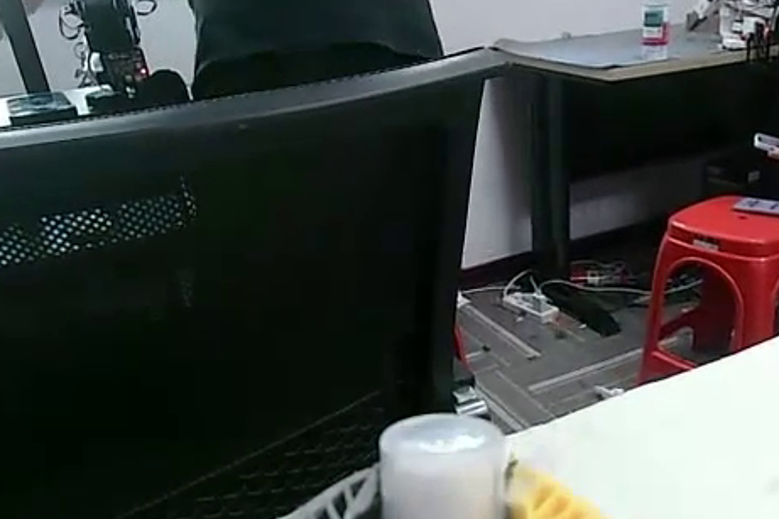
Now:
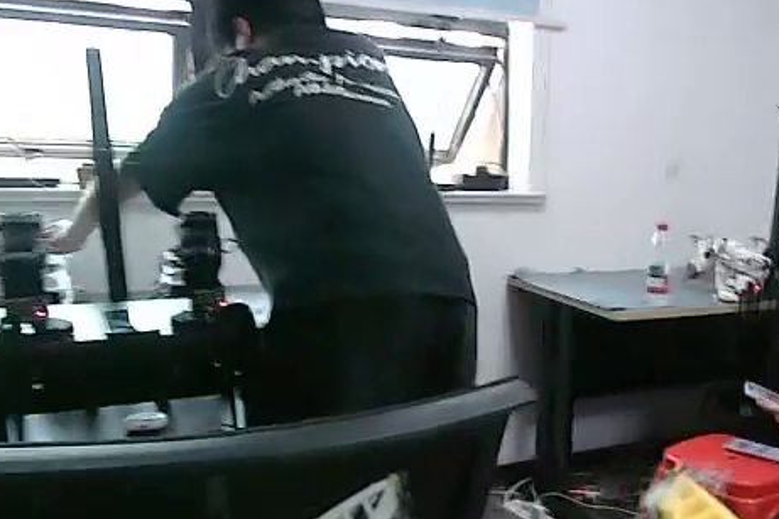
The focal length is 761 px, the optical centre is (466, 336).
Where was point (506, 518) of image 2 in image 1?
[506, 311]
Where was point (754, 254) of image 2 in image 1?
out of view
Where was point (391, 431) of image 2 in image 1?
[321, 117]
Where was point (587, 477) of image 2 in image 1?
[588, 263]
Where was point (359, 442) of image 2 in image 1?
[277, 131]
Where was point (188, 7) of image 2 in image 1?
out of view
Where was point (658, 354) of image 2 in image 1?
[657, 124]
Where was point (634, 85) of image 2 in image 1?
out of view
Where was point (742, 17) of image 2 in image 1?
out of view
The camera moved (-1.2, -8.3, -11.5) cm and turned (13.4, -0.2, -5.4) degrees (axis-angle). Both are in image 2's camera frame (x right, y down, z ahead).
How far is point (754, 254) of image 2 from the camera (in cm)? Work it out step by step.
In image 1: out of view, so can't triangulate
Depth: about 195.8 cm
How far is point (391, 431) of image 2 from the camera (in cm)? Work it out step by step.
In image 1: (321, 117)
Lens distortion: small
With the camera's turn undone = (321, 117) rotated by (-13.4, 0.2, 5.4) degrees = (342, 289)
Disparity in y = 289 - 431 = -142 px
Pixels from centre = 289 - 336 = -47 px
Depth = (focal length * move down - pixels from centre * move ahead) / disparity = (761 * (-8.3) - (-47) * (-11.5)) / (-142) = (-6316.3 - 540.5) / (-142) = -6856.8 / (-142) = 48.3 cm
